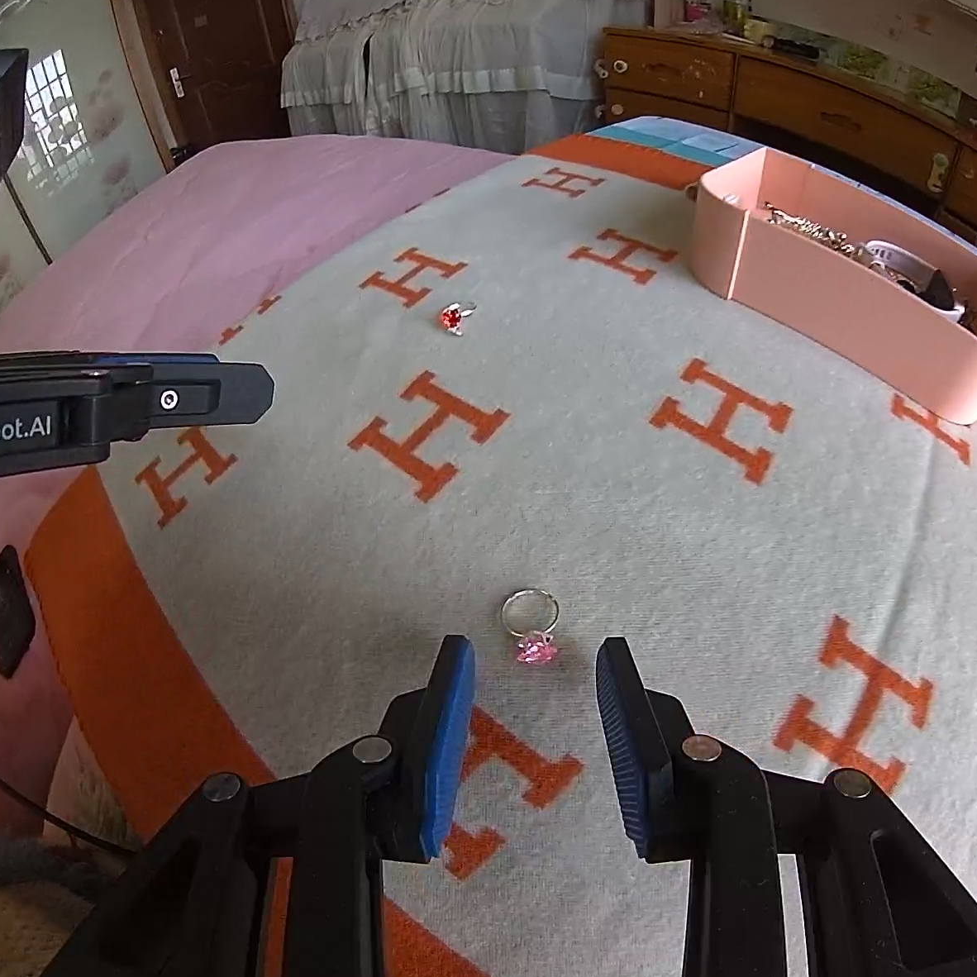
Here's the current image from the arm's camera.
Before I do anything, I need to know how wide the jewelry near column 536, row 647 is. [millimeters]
Just about 15 mm.

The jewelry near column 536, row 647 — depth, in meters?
Around 0.138 m.

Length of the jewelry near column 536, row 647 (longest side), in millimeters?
It measures roughly 23 mm.

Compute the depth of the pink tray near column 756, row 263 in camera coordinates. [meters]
The pink tray near column 756, row 263 sits about 0.190 m away.

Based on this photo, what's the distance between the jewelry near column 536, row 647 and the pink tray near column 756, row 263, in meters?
Somewhere around 0.190 m.

